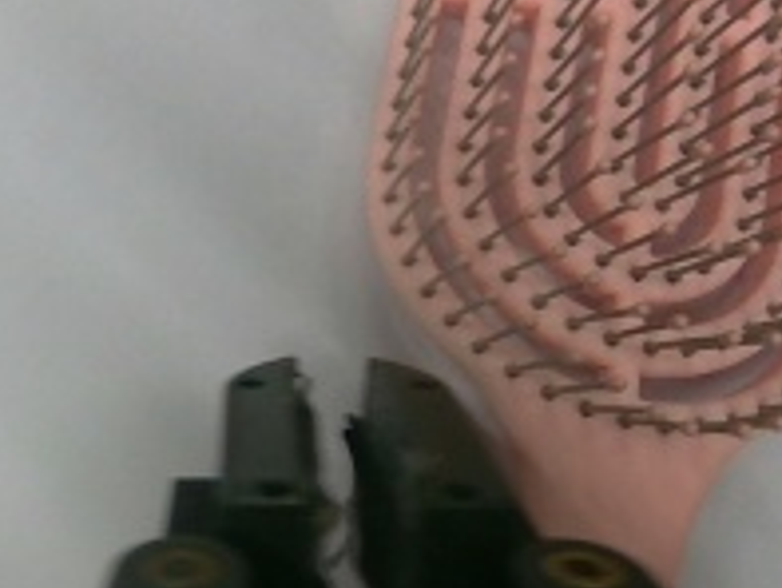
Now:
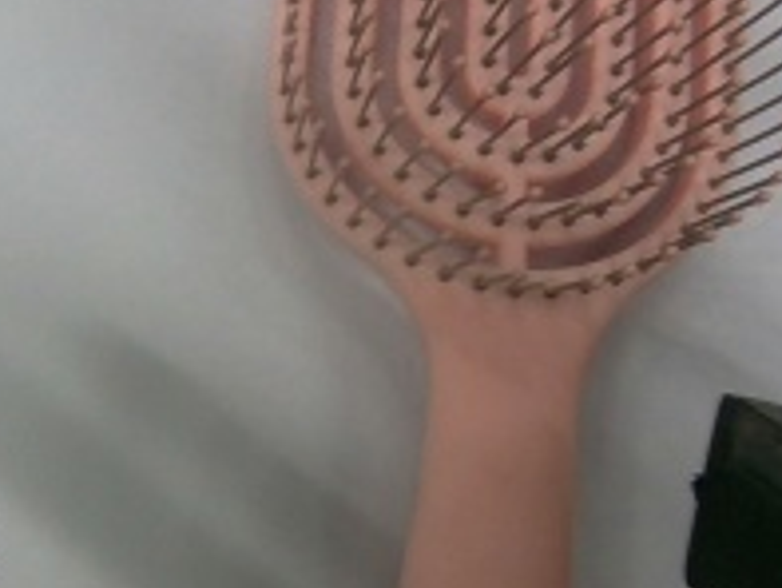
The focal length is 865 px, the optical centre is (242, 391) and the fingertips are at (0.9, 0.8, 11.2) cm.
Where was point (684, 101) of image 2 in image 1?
out of view
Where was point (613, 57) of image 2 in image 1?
[747, 182]
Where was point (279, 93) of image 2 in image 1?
[380, 169]
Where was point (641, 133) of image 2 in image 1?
[770, 265]
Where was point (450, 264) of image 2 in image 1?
[555, 384]
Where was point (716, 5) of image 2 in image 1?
out of view
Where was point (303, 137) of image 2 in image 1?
[405, 223]
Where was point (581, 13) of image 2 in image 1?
[720, 135]
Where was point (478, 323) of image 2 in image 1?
[580, 450]
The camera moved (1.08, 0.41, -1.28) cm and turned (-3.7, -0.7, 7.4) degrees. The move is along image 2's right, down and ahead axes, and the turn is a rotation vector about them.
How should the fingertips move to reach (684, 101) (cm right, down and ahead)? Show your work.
In image 1: out of view, so can't triangulate
Depth ≈ 12.3 cm
Right of the camera = (x - centre x) * depth / focal length = (684 - 242) * 12.3 / 865 = 6.3 cm
Down from the camera = (y - centre y) * depth / focal length = (101 - 391) * 12.3 / 865 = -4.1 cm
Offset = (right, down, depth) - fingertips = (6.3, -4.1, 12.3) - (0.9, 0.8, 11.2) = (5.4, -4.9, 1.1) cm
Between the fingers? no
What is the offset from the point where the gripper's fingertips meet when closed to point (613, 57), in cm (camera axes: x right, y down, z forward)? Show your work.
In image 1: (747, 182)
Lens distortion: small
Without the rotation = (747, 182) rotated by (3.7, 0.7, -7.4) degrees = (736, 54)
Parallax in x = 736 - 613 = 123 px
Pixels from centre = 736 - 242 = 494 px
Depth = (focal length * move right - pixels from centre * move ahead) / parallax = (865 * 1.08 - 494 * (-1.28)) / 123 = (934.2 - (-632.32)) / 123 = 1566.52 / 123 = 12.7 cm
Right of the camera = (x - centre x) * depth / focal length = (613 - 242) * 12.7 / 865 = 5.4 cm
Down from the camera = (y - centre y) * depth / focal length = (57 - 391) * 12.7 / 865 = -4.9 cm
Offset = (right, down, depth) - fingertips = (5.4, -4.9, 12.7) - (0.9, 0.8, 11.2) = (4.5, -5.7, 1.5) cm
Between the fingers? no
